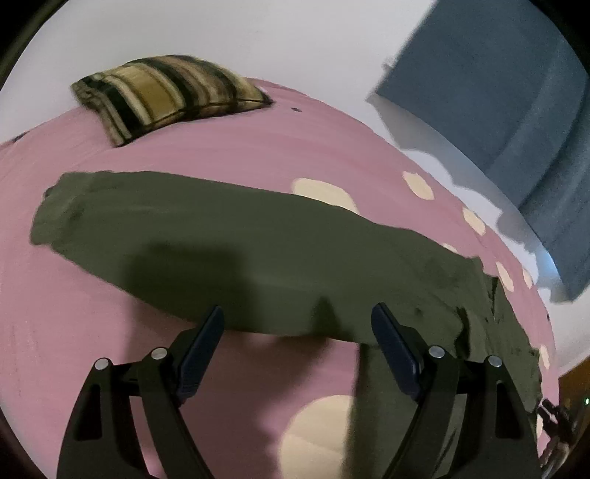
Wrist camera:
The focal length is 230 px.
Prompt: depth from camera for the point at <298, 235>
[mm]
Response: The point at <298, 235> appears at a camera distance of 206 mm.

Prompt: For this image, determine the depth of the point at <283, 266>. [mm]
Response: The point at <283, 266> is at a depth of 182 mm.

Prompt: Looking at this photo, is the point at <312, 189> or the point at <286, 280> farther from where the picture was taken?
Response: Checking the point at <312, 189> against the point at <286, 280>, the farther from the camera turns out to be the point at <312, 189>.

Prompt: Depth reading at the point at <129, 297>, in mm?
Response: From the lens, the point at <129, 297> is about 125 mm away.

